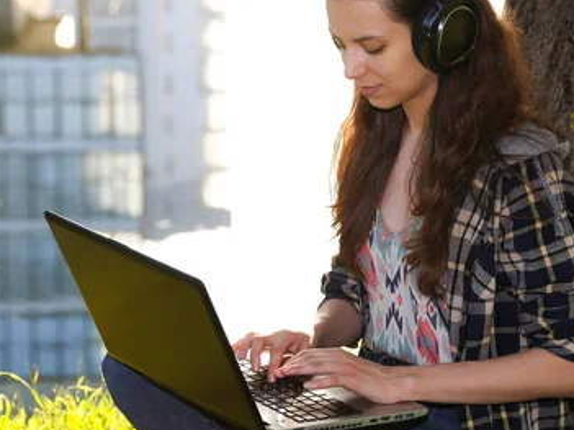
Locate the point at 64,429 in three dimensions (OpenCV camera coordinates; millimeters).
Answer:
(-561, 541, 7728)

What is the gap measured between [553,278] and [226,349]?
22.3 inches

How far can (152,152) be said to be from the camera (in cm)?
1772

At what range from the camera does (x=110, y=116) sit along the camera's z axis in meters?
20.1

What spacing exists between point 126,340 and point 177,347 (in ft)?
1.67

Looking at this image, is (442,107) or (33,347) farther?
(33,347)

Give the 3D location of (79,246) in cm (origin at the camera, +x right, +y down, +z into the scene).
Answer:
(-34, 5, 504)

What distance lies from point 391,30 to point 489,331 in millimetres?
502

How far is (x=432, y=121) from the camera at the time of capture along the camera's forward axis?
16.5ft

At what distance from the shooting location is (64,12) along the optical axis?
26.3m

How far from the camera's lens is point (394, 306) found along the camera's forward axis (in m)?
5.24

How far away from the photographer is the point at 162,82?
21638 mm

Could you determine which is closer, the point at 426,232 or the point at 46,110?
the point at 426,232

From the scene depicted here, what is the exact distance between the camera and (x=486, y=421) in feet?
16.0

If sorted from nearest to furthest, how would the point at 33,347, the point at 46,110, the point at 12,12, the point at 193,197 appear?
the point at 33,347, the point at 193,197, the point at 46,110, the point at 12,12

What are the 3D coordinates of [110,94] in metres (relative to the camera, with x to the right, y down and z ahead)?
(-1.23, -0.84, 21.26)

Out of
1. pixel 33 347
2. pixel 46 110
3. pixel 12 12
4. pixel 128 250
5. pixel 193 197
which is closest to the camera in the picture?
pixel 128 250

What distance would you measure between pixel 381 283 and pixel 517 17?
1.68 meters

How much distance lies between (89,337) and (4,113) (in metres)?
7.81

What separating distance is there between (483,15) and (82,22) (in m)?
20.8

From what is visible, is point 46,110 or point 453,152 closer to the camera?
point 453,152

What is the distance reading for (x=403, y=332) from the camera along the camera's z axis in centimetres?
520

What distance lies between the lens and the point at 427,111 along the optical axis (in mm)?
5132
